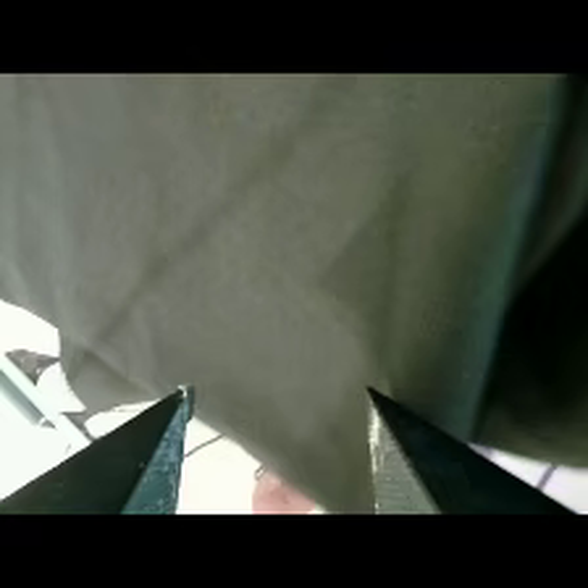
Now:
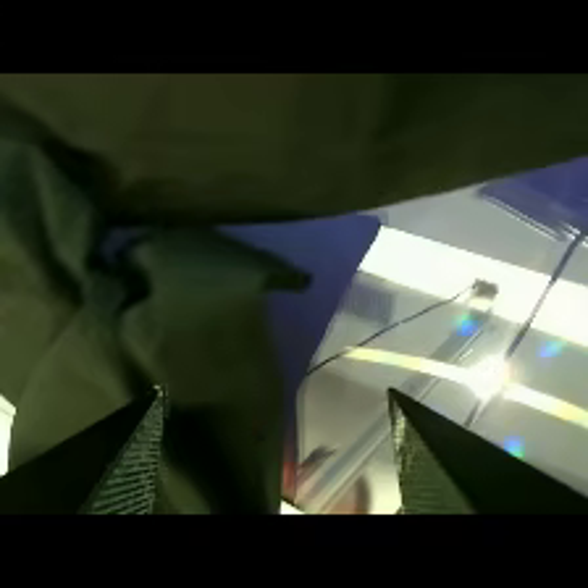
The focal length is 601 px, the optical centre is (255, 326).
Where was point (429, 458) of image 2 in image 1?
on the gripper
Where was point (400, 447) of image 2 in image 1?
on the gripper
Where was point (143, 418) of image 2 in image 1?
on the gripper
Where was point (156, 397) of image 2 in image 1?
on the gripper
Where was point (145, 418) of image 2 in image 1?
on the gripper
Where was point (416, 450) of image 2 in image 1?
on the gripper
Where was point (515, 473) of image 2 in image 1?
on the gripper
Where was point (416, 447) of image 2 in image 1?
on the gripper
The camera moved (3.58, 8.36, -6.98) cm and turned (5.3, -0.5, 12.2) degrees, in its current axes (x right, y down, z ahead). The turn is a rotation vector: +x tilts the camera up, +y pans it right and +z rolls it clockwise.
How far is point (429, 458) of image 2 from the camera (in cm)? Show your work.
Match in image 1: it moves with the camera, so can't triangulate
Depth ≈ 13.4 cm
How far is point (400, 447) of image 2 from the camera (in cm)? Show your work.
Match in image 1: it moves with the camera, so can't triangulate
Depth ≈ 15.6 cm
